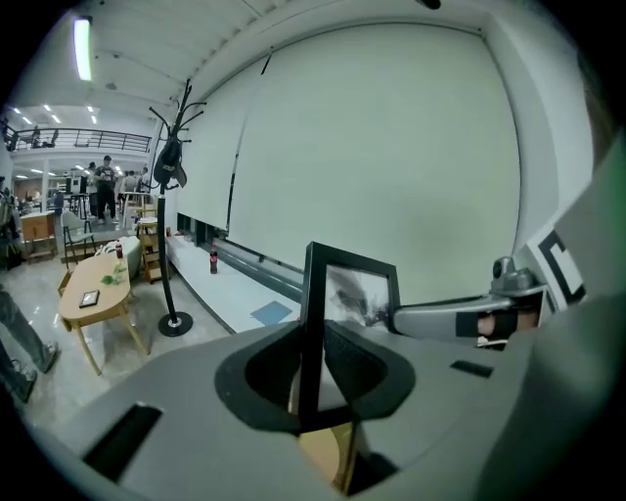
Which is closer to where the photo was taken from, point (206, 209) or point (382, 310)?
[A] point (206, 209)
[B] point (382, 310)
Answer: [B] point (382, 310)
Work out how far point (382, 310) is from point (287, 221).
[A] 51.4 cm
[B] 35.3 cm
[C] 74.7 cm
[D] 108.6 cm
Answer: [C] 74.7 cm
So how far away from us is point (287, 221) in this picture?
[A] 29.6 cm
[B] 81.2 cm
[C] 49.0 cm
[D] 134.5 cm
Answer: [B] 81.2 cm
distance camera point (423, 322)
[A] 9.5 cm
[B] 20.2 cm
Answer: [A] 9.5 cm
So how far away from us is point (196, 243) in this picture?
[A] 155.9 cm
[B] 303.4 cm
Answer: [A] 155.9 cm
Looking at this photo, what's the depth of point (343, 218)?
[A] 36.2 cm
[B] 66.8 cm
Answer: [B] 66.8 cm
